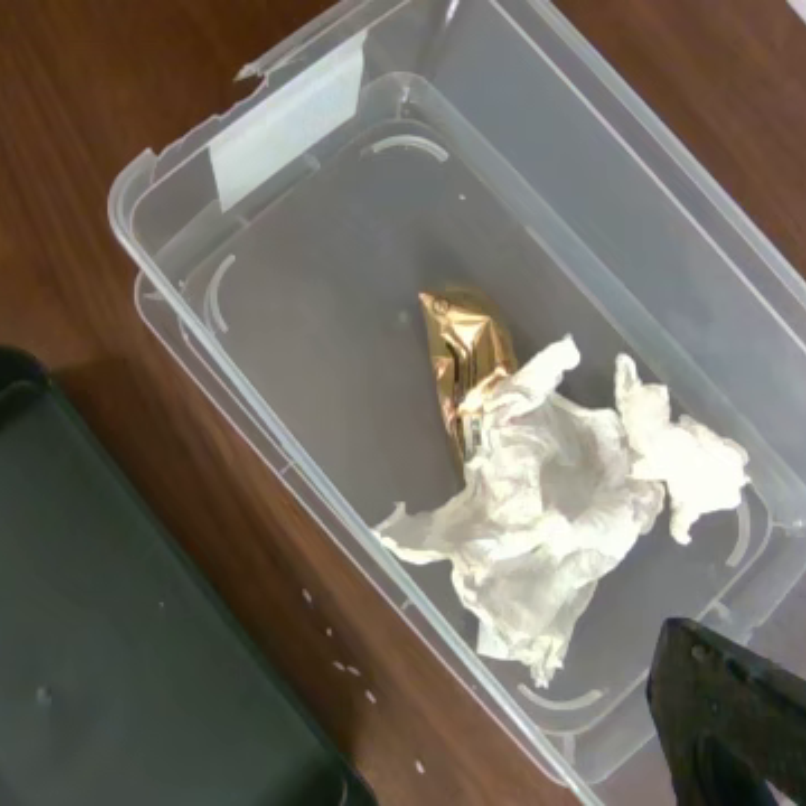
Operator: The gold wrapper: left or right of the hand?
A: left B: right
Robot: B
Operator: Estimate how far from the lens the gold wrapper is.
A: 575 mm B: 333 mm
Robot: B
